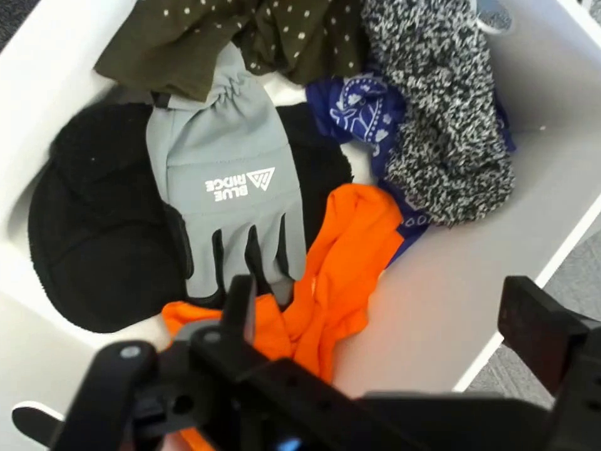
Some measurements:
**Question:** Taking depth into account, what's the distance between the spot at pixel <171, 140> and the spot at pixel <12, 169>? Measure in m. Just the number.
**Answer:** 0.098

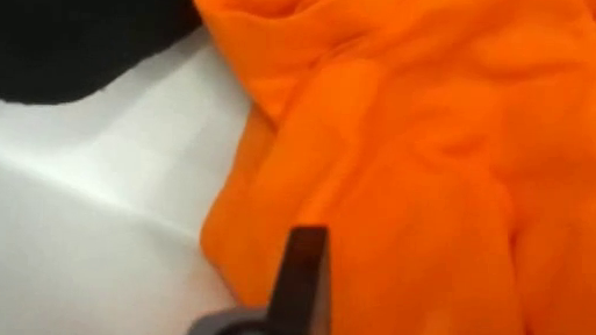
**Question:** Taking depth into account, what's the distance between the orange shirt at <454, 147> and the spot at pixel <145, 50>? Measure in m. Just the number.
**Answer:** 0.085

